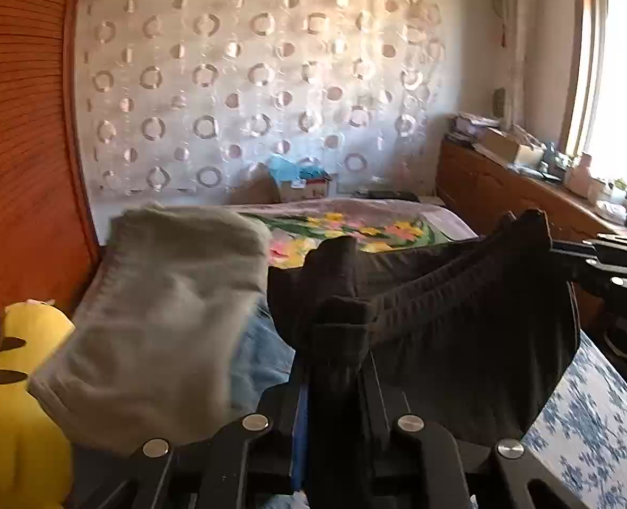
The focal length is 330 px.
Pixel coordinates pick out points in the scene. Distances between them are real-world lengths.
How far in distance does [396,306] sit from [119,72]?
2079mm

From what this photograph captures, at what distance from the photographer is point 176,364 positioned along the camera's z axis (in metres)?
0.15

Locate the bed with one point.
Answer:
(602, 434)

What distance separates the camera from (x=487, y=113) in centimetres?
196.6

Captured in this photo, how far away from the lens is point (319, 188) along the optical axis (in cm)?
186.2

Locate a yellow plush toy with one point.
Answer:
[8,413]

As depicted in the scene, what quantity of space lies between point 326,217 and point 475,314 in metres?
1.16

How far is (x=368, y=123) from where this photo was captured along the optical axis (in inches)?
75.02

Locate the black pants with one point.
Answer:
(464, 344)

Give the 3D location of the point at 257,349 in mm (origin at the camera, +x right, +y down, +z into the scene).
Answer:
(-38, 63, 210)

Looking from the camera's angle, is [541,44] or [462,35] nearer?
[541,44]

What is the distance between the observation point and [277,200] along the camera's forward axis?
203.0cm

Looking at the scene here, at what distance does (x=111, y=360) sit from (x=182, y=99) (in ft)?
6.14

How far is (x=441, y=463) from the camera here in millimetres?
54

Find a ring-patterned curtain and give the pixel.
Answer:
(257, 79)

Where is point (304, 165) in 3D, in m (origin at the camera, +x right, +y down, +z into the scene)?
(-0.061, -0.549, 1.977)

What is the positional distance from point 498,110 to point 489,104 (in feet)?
0.45

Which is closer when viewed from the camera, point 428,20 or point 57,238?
point 57,238

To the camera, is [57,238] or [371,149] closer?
[57,238]

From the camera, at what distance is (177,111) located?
166.0 cm

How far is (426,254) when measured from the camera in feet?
0.55
